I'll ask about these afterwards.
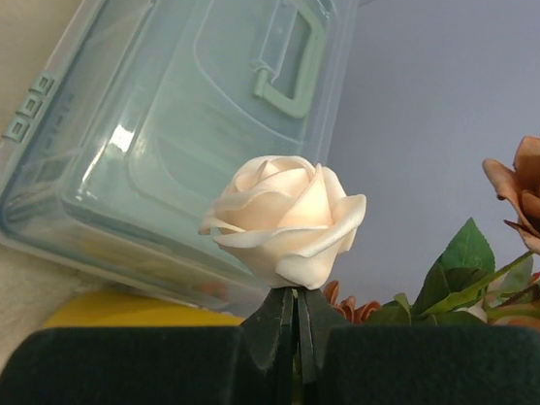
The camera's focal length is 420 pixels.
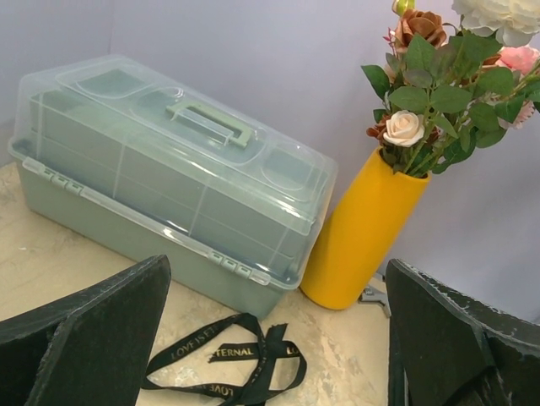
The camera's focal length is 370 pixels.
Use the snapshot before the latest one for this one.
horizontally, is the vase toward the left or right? left
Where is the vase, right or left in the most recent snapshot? right
